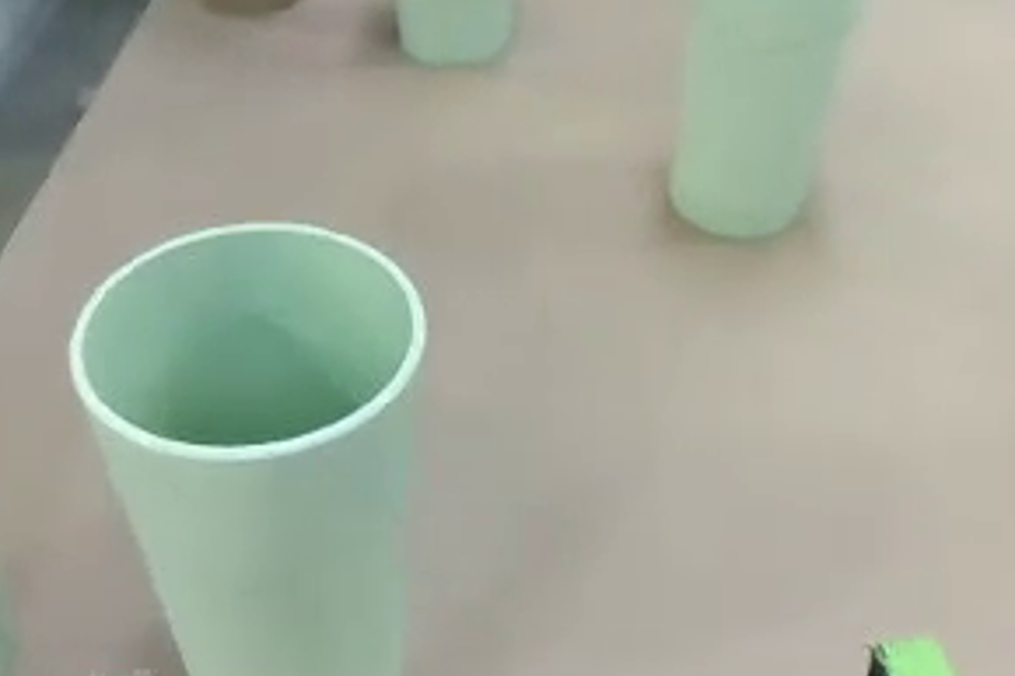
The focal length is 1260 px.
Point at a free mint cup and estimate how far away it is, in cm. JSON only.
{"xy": [250, 359], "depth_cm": 36.5}
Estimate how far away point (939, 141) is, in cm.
66.9
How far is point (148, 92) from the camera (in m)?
0.710
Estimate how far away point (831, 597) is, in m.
0.443
